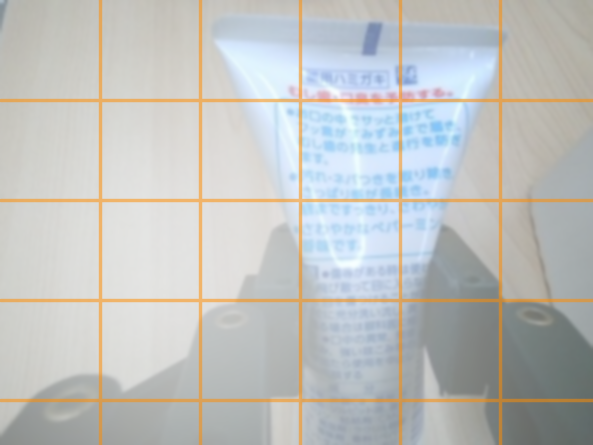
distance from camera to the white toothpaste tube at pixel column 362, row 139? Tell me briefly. Looks like 78mm.
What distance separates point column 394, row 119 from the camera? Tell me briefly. About 78mm.
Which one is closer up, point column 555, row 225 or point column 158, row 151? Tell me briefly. Point column 555, row 225 is closer to the camera.
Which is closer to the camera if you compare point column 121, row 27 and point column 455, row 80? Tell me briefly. Point column 455, row 80 is nearer the lens.
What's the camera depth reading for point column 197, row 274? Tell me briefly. Looks like 181mm.
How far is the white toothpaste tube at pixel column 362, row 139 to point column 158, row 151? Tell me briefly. That's roughly 154mm.
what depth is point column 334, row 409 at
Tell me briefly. Close to 90mm.
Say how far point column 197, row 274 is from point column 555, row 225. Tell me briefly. Estimated: 162mm.
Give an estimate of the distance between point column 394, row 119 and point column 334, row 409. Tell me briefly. Looks like 64mm.
